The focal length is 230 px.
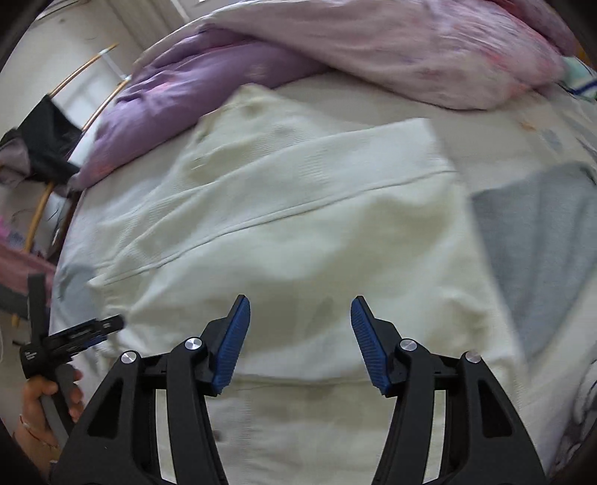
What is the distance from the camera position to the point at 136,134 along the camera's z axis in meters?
0.41

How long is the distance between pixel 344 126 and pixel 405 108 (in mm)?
110

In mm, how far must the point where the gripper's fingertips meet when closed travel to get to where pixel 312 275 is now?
54

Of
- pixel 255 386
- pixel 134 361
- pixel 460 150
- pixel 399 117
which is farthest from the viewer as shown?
pixel 399 117

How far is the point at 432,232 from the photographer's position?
0.583ft

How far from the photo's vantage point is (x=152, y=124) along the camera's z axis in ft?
1.32

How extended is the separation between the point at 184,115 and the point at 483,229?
555 mm

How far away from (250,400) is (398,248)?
208 millimetres

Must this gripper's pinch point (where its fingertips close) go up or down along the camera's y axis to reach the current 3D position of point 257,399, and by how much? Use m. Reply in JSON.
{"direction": "down", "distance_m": 0.124}

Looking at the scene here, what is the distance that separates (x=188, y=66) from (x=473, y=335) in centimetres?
78.3

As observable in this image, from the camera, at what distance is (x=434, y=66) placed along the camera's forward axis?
0.807 feet

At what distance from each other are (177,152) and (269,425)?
487 mm

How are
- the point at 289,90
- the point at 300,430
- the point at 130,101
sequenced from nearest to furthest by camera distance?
1. the point at 300,430
2. the point at 289,90
3. the point at 130,101

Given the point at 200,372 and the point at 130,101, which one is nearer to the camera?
the point at 200,372

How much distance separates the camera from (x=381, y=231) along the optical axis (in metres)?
0.18

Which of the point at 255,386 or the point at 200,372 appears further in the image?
the point at 255,386

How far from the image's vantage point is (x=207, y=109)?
392 millimetres

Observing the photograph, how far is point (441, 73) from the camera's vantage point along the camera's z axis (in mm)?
245

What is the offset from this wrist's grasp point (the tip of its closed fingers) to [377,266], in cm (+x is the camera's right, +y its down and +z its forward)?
(6.4, -1.7, 5.1)

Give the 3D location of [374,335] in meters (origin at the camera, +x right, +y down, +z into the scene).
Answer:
(0.033, 0.040, 0.090)

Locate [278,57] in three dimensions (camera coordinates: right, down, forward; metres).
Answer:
(-0.039, -0.375, 0.353)

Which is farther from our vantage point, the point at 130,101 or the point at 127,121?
the point at 130,101

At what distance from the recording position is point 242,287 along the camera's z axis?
191 millimetres

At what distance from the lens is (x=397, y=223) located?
0.18 meters

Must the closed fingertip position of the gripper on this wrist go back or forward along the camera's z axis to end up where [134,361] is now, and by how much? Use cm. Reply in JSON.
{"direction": "back", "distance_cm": 6.6}

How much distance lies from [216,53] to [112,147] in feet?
1.21

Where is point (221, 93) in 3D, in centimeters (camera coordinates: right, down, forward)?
(-15.7, -30.6, 38.0)
